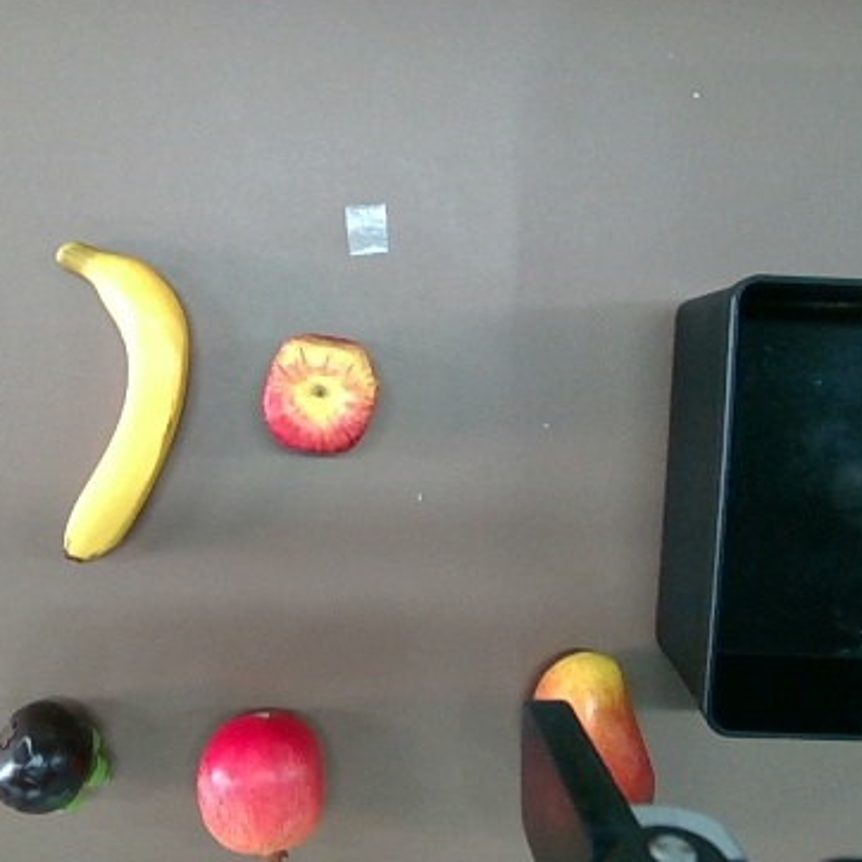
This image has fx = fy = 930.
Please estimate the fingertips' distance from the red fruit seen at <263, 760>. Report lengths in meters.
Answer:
~0.390 meters.
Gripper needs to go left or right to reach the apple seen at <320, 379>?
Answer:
Right.
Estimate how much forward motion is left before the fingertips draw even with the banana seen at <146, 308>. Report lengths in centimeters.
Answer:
~38.2 centimeters.
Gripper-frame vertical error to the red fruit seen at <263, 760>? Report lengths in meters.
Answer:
Down 0.186 meters.
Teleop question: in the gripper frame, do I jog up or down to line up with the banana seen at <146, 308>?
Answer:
Up.
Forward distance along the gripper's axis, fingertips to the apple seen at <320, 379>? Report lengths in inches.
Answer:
~13.8 inches.
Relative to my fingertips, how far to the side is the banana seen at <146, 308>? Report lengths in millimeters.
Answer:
Left 88 millimeters.
